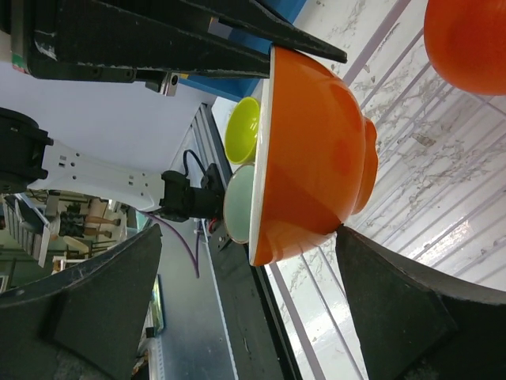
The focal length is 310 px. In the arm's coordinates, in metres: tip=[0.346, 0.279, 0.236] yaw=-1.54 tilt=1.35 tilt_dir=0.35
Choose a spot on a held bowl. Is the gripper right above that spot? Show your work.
Held bowl: at (308, 150)
Where the gripper would land: (452, 257)
Error right in the picture ≈ 0.047 m, ignoring height (the point only appears left of the landing spot because of the viewpoint)
Error up in the picture ≈ 0.025 m
Picture right, in the arm's axes = (cos(yaw), sin(yaw)) = (cos(-1.54), sin(-1.54)) = (0.031, -1.000)
Picture up, in the arm's axes = (-sin(yaw), cos(yaw)) = (1.000, 0.031)
Move = error right × picture right + error up × picture up = 0.047 × (0.031, -1.000) + 0.025 × (1.000, 0.031) = (0.026, -0.046) m
Target = tip + move = (0.346, 0.279) + (0.026, -0.046) = (0.372, 0.233) m
Distance to move = √(0.026² + (-0.046)²) = 0.053 m
Lined up (within 0.02 m)? 0.053 ≥ 0.02, so no
